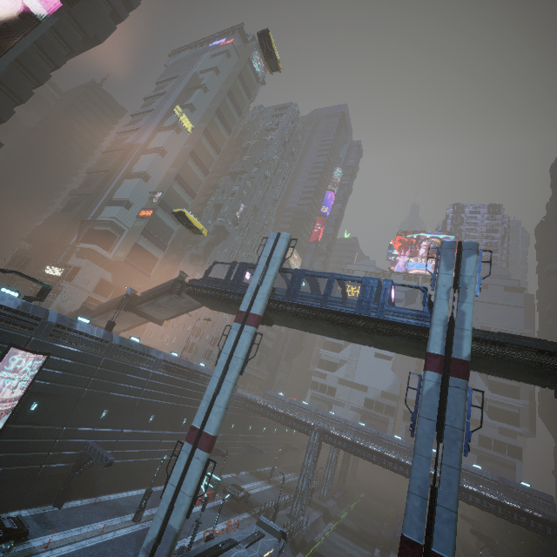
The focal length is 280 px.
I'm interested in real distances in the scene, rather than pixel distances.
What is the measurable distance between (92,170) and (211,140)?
82.6 feet

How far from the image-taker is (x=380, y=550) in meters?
40.4

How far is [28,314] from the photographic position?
67.6 feet

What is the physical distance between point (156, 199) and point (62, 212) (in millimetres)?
20600

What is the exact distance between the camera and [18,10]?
3547cm

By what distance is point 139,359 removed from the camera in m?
29.0

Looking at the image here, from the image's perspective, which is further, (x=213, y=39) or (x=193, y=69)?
(x=213, y=39)

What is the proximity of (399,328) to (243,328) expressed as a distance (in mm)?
11548

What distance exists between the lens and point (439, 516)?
13117 mm

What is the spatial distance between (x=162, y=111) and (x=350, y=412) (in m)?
85.6

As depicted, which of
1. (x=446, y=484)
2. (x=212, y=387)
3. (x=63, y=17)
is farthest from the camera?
(x=63, y=17)

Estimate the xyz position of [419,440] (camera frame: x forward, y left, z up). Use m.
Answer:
(14.75, -7.49, -8.60)

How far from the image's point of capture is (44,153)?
79.9 m

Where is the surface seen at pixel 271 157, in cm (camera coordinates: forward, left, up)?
(7056, 165, 3054)

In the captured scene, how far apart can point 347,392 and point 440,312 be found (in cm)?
6907

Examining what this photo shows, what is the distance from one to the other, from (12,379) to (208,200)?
53.7 m

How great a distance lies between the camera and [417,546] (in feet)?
42.3

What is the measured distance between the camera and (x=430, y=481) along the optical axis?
33531mm

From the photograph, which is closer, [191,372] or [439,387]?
[439,387]

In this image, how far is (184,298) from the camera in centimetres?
3144

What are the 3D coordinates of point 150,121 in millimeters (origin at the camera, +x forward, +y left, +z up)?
(57656, 26576, 32522)

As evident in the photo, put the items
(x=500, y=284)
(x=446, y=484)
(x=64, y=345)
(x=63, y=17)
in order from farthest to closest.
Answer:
1. (x=500, y=284)
2. (x=63, y=17)
3. (x=64, y=345)
4. (x=446, y=484)

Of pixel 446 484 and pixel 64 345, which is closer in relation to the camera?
pixel 446 484
